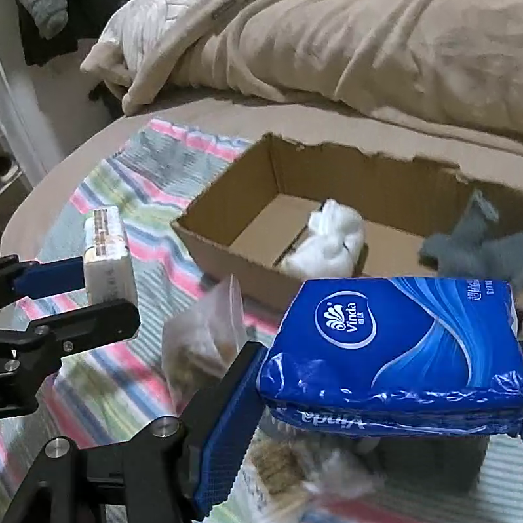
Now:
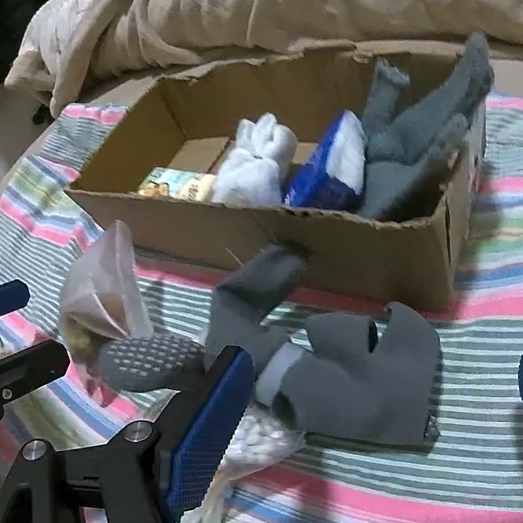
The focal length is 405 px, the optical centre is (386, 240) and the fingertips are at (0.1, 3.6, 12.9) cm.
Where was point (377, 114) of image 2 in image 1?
[466, 235]
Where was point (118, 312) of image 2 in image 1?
[229, 356]
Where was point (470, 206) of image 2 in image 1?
out of view
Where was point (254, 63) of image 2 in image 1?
[364, 152]
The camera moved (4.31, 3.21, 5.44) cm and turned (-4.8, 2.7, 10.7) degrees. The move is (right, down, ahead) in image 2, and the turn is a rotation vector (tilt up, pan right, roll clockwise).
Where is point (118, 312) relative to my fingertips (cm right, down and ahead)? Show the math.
In image 1: (229, 356)
Lens distortion: too large to triangulate
Estimated depth ≈ 16.4 cm
Right of the camera ≈ -13.0 cm
Down from the camera ≈ 3.5 cm
Offset = (right, down, depth) - fingertips = (-13.0, 3.5, 16.4) - (0.1, 3.6, 12.9) = (-13.1, -0.1, 3.5) cm
If I closed now, would that point be between the fingertips? no
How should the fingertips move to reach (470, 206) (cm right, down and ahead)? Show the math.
In image 1: out of view, so can't triangulate
Estimated depth ≈ 18.7 cm
Right of the camera = (x - centre x) · depth / focal length = (470 - 386) · 18.7 / 405 = 3.9 cm
Down from the camera = (y - centre y) · depth / focal length = (206 - 240) · 18.7 / 405 = -1.6 cm
Offset = (right, down, depth) - fingertips = (3.9, -1.6, 18.7) - (0.1, 3.6, 12.9) = (3.8, -5.2, 5.8) cm
If I closed now, would that point be between the fingertips? no
